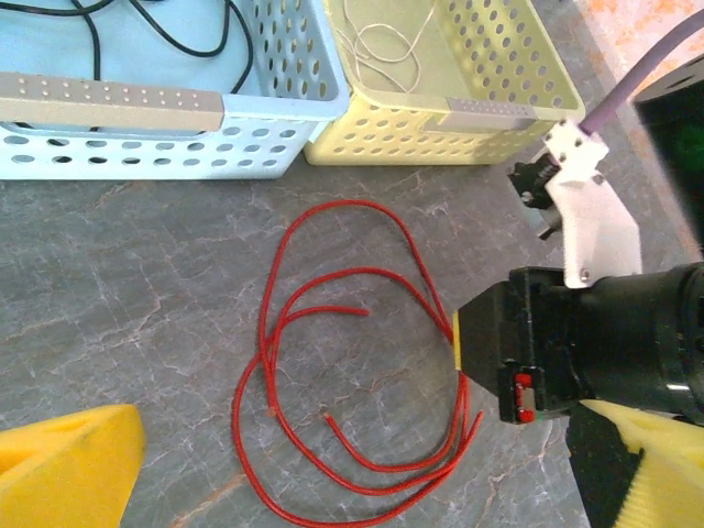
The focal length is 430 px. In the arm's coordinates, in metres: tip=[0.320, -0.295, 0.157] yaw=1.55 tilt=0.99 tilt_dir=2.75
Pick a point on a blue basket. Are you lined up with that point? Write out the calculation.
Blue basket: pixel (155, 154)
Where the gripper would land if lowered vertically: (212, 448)
Error right in the image ~ -0.053 m
Error up in the image ~ 0.132 m
Image right, in the arm's axes = (cos(yaw), sin(yaw)) = (cos(1.55), sin(1.55)) = (0.021, 1.000)
Image up, in the arm's axes = (-sin(yaw), cos(yaw)) = (-1.000, 0.021)
Move = error right * image right + error up * image up = -0.053 * (0.021, 1.000) + 0.132 * (-1.000, 0.021) = (-0.133, -0.050) m
Goal = tip + move = (0.320, -0.295) + (-0.133, -0.050) = (0.187, -0.345) m
Length of the move = sqrt((-0.133)**2 + (-0.050)**2) = 0.142 m
Lined up (within 0.02 m)? 0.142 >= 0.02, so no
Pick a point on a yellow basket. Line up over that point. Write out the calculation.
Yellow basket: pixel (495, 88)
Where the gripper would land if lowered vertically: (212, 448)
Error right in the image ~ 0.199 m
Error up in the image ~ 0.295 m
Image right, in the arm's axes = (cos(yaw), sin(yaw)) = (cos(1.55), sin(1.55)) = (0.021, 1.000)
Image up, in the arm's axes = (-sin(yaw), cos(yaw)) = (-1.000, 0.021)
Move = error right * image right + error up * image up = 0.199 * (0.021, 1.000) + 0.295 * (-1.000, 0.021) = (-0.291, 0.205) m
Goal = tip + move = (0.320, -0.295) + (-0.291, 0.205) = (0.029, -0.090) m
Length of the move = sqrt((-0.291)**2 + 0.205**2) = 0.356 m
Lined up already (within 0.02 m)? 0.356 >= 0.02, so no
